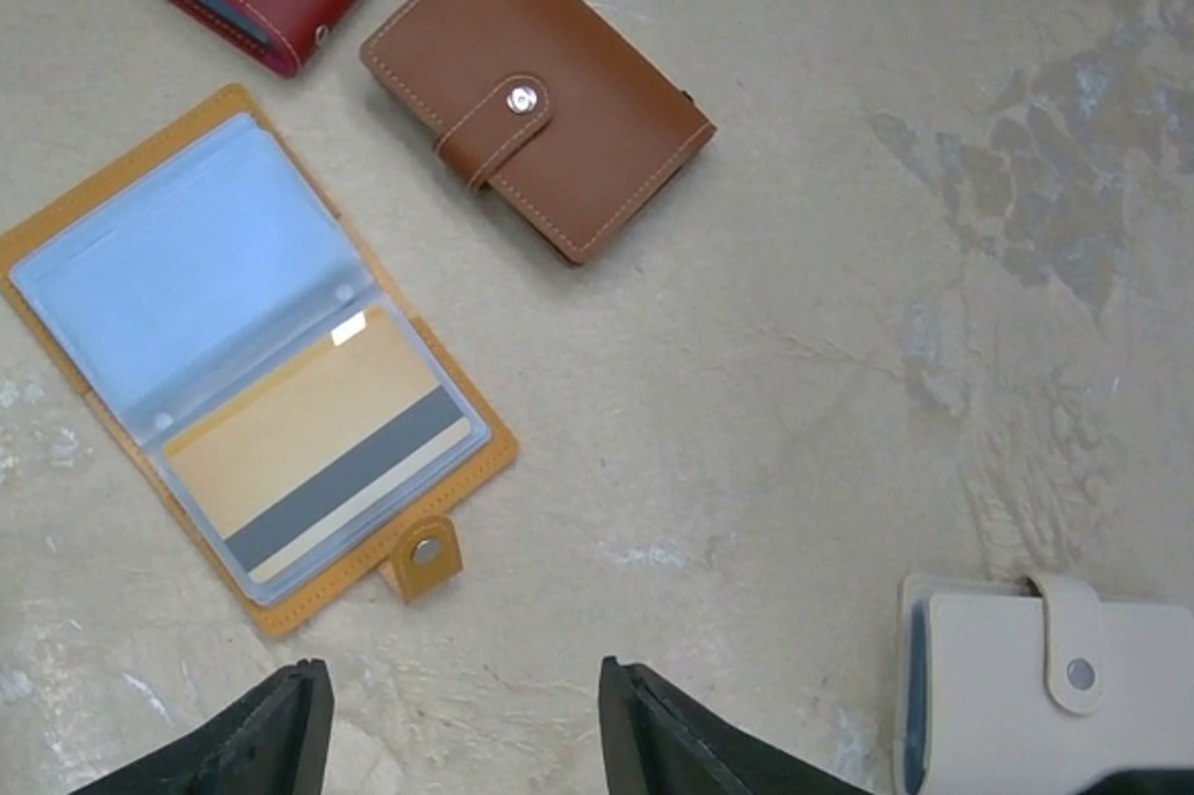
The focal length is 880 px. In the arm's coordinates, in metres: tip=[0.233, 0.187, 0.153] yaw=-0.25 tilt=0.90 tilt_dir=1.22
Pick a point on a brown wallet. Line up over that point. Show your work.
Brown wallet: pixel (559, 118)
Spot straight below the gripper: (409, 661)
Offset right in the picture: about 0.047 m
Offset up in the picture: about 0.179 m
Picture right, in the arm's axes = (cos(yaw), sin(yaw)) = (cos(-0.25), sin(-0.25)) = (0.969, -0.247)
Picture up, in the arm's axes = (-sin(yaw), cos(yaw)) = (0.247, 0.969)
Move = offset right * picture right + offset up * picture up = 0.047 * (0.969, -0.247) + 0.179 * (0.247, 0.969) = (0.090, 0.162) m
New position = tip + move = (0.233, 0.187) + (0.090, 0.162) = (0.323, 0.349) m
Distance to move = sqrt(0.090^2 + 0.162^2) = 0.185 m
Lined up already (within 0.02 m)? 0.185 >= 0.02, so no
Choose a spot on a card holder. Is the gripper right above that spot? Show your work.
Card holder: pixel (208, 301)
Spot straight below the gripper: (409, 661)
Offset right in the picture: about -0.066 m
Offset up in the picture: about 0.114 m
Picture right, in the arm's axes = (cos(yaw), sin(yaw)) = (cos(-0.25), sin(-0.25)) = (0.969, -0.247)
Picture up, in the arm's axes = (-sin(yaw), cos(yaw)) = (0.247, 0.969)
Move = offset right * picture right + offset up * picture up = -0.066 * (0.969, -0.247) + 0.114 * (0.247, 0.969) = (-0.036, 0.127) m
New position = tip + move = (0.233, 0.187) + (-0.036, 0.127) = (0.197, 0.314) m
Distance to move = sqrt((-0.036)^2 + 0.127^2) = 0.132 m
Lined up (within 0.02 m)? 0.132 >= 0.02, so no
